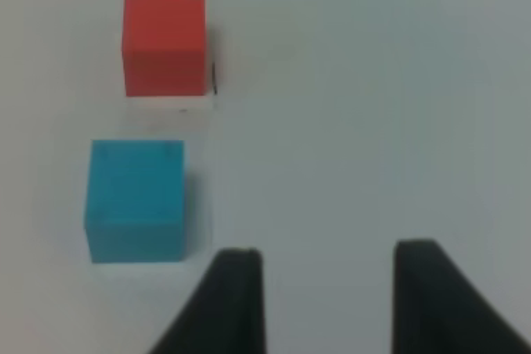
Distance between end-effector fingertips and the red cube at (165, 18)?
A: 0.619 m
B: 1.242 m
C: 0.309 m
C: 0.309 m
What's the distance from the claw tips to the cyan-blue cube at (133, 218)?
A: 0.554 m
B: 0.244 m
C: 0.368 m
D: 0.833 m
B: 0.244 m
